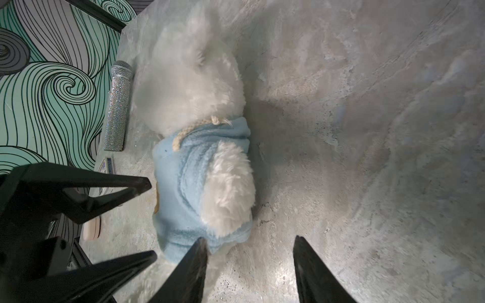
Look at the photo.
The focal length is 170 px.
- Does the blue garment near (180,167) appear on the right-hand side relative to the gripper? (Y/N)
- N
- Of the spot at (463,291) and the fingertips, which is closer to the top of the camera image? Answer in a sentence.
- The fingertips are nearer the top of the camera image than the spot at (463,291).
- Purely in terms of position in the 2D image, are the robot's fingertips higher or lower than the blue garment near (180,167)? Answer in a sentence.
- The robot's fingertips are lower in the 2D image.
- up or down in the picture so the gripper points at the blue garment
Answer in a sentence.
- Move up in the image.
